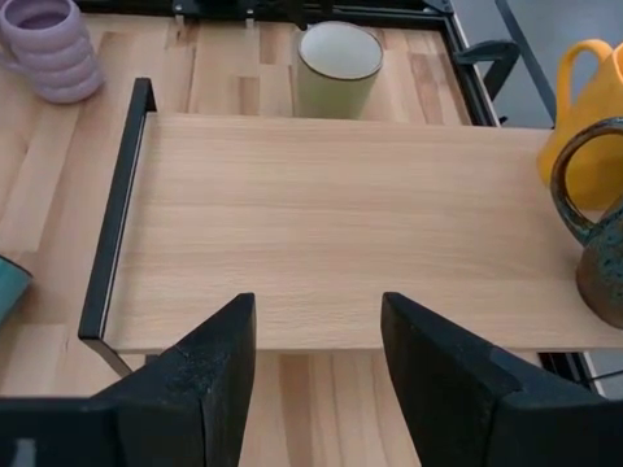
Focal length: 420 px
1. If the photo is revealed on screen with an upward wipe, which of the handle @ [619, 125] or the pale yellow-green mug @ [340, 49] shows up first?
The handle
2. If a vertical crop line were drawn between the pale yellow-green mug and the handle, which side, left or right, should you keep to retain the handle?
Right
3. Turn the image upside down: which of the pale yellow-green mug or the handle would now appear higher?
The handle
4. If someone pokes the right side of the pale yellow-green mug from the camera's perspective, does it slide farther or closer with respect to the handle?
Farther
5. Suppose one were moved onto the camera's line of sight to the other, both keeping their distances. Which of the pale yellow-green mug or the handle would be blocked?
The pale yellow-green mug
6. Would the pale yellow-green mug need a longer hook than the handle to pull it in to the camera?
Yes
